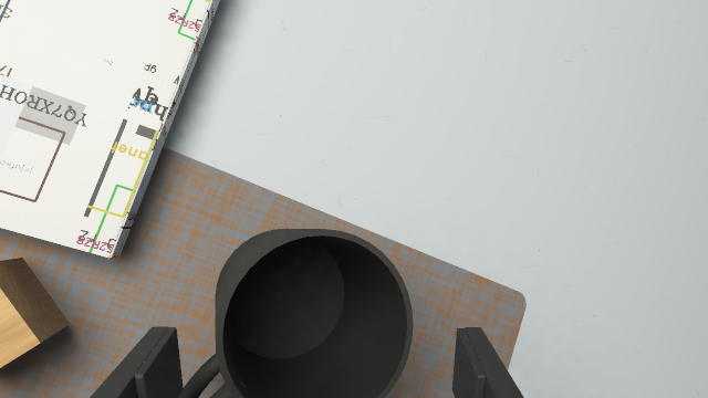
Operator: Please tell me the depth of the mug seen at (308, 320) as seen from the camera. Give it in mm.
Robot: The range from the camera to the mug seen at (308, 320) is 300 millimetres.
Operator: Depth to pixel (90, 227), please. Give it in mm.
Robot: Seen from the camera, pixel (90, 227) lies at a depth of 246 millimetres.
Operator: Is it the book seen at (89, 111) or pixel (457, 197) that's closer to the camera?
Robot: Of the book seen at (89, 111) and pixel (457, 197), the lower depth value goes to the book seen at (89, 111).
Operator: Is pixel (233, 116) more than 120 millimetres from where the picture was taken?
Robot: Yes.
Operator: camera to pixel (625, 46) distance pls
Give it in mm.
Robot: The camera is separated from pixel (625, 46) by 407 millimetres.
